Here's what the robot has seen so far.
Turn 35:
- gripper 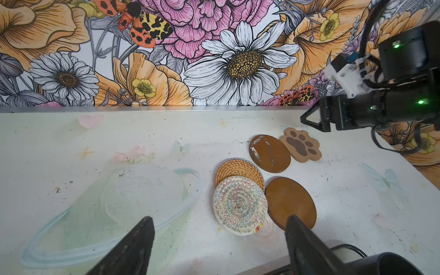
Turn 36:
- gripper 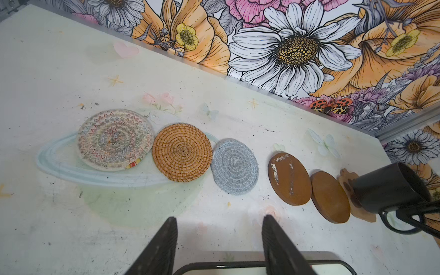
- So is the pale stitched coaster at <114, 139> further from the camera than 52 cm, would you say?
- No.
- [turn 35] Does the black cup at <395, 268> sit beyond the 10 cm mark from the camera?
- Yes.
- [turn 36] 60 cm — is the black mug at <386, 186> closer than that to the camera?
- Yes.
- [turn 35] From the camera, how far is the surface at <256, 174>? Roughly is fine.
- 38 cm.
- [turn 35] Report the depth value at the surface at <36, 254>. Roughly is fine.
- The surface at <36, 254> sits about 24 cm away.
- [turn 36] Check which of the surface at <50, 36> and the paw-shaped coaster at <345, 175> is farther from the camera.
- Probably the paw-shaped coaster at <345, 175>.
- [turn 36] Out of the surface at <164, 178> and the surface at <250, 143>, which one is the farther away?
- The surface at <250, 143> is deeper.
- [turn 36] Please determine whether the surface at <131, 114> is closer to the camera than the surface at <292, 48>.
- Yes.
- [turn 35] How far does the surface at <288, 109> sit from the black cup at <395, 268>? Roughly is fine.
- Around 47 cm, point to point.
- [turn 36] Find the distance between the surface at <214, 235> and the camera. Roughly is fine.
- The depth is 27 cm.
